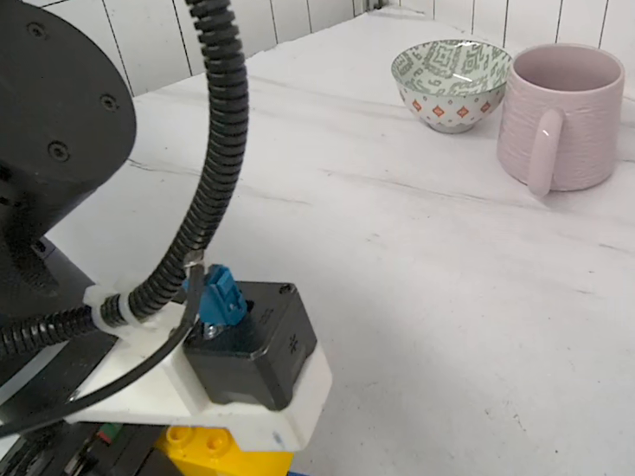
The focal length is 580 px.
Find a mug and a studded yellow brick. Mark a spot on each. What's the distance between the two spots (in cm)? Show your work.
Mug: at (561, 110), depth ≈ 44.3 cm
Studded yellow brick: at (249, 474), depth ≈ 23.4 cm
Difference across the image ≈ 25.3 cm
Depth difference = 44.3 - 23.4 = 20.9 cm
Total distance = √(difference across the image² + depth difference²) = √(25.3² + 20.9²) = 32.8 cm
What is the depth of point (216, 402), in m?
0.198
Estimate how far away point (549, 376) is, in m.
0.361
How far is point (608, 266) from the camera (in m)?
0.429
